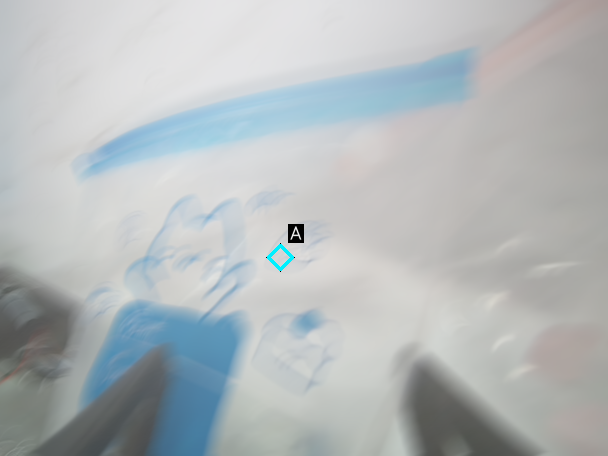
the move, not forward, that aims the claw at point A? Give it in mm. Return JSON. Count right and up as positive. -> {"right_mm": -1, "up_mm": 9}
